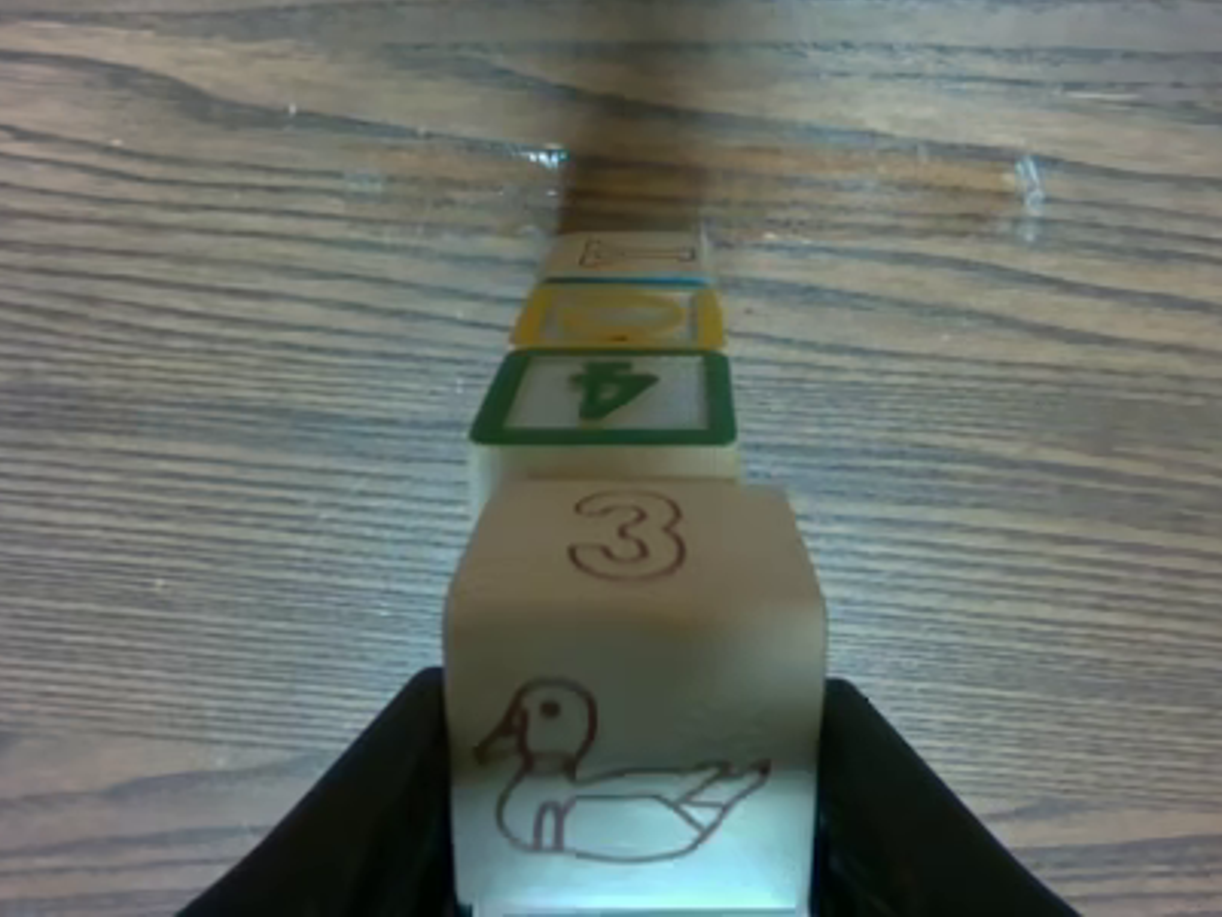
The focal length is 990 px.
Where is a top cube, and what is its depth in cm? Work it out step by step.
Location: (595, 257)
Opposite edges: (550, 257), (705, 257)
Size in the image = 705 - 550 = 155 px
True size ~ 2.7 cm
Distance from the camera = focal length * true size / size in the image = 990 * 2.7 / 155 = 17.2 cm
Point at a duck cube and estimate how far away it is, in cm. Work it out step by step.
Location: (635, 598)
Opposite edges: (446, 699), (821, 699)
Size in the image = 821 - 446 = 375 px
True size ~ 2.9 cm
Distance from the camera = focal length * true size / size in the image = 990 * 2.9 / 375 = 7.7 cm
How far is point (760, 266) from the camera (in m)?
0.190
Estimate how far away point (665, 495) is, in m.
0.092
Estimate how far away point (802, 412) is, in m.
0.201
